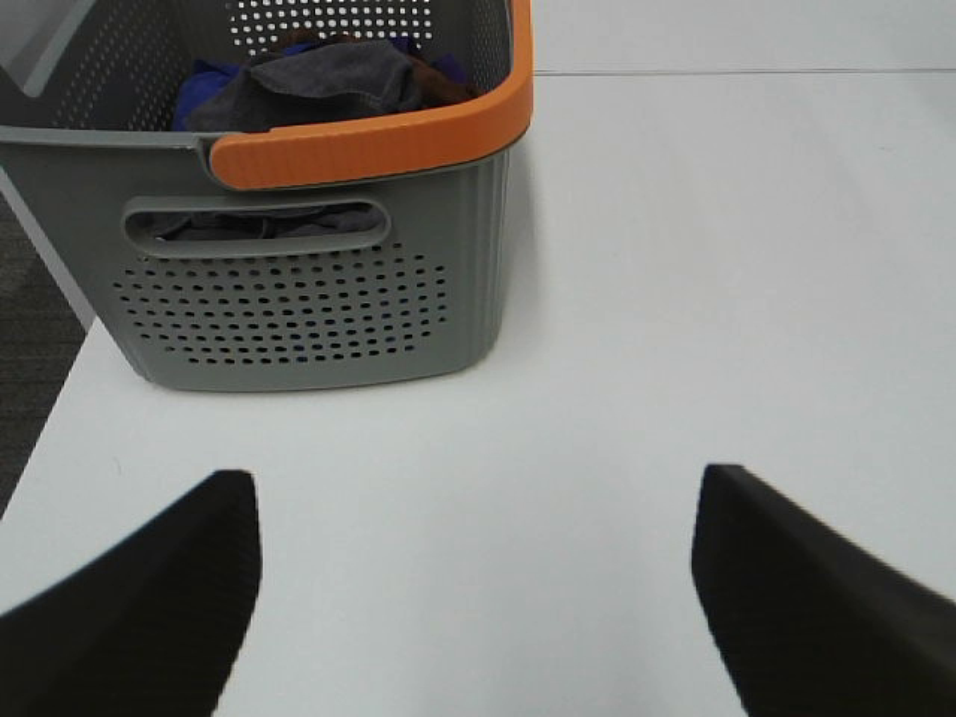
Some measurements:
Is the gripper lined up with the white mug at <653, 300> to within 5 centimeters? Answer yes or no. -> no white mug in view
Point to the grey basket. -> <299, 320>
